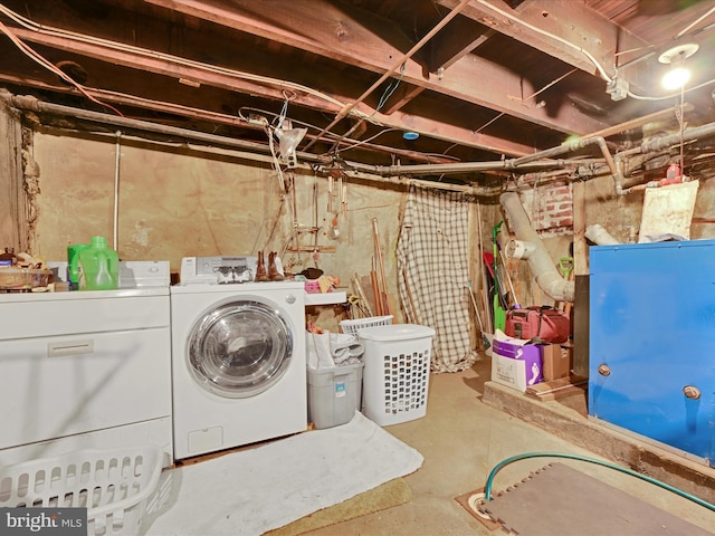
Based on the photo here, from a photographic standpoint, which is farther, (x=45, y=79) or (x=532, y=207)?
(x=532, y=207)

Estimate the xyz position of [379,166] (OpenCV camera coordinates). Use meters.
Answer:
(0.22, -1.01, 3.25)

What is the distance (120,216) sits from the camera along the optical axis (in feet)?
8.05

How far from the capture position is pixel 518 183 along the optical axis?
12.0 ft

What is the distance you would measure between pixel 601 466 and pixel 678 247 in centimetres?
123

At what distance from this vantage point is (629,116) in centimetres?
270

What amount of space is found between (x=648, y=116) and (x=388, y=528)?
292cm

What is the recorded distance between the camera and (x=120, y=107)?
7.82 ft

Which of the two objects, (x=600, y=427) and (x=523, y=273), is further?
(x=523, y=273)

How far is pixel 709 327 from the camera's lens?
1.55 meters

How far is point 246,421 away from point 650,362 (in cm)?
228

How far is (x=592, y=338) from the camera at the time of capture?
6.72ft

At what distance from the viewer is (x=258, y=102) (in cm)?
254

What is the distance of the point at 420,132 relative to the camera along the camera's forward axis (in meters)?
2.48

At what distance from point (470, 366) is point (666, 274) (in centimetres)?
217

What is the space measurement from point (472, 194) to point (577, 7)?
8.07 feet

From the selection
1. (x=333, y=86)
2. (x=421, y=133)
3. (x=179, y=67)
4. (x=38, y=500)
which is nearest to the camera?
(x=38, y=500)

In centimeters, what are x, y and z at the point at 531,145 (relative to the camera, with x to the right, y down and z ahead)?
(166, -117, 311)

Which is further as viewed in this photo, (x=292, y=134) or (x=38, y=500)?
(x=292, y=134)

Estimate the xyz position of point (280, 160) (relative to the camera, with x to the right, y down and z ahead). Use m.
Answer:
(-0.62, -0.87, 2.63)

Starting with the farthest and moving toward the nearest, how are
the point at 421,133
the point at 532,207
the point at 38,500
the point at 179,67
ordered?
the point at 532,207
the point at 421,133
the point at 179,67
the point at 38,500

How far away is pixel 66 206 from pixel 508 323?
3.49m

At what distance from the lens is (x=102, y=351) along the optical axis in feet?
5.28
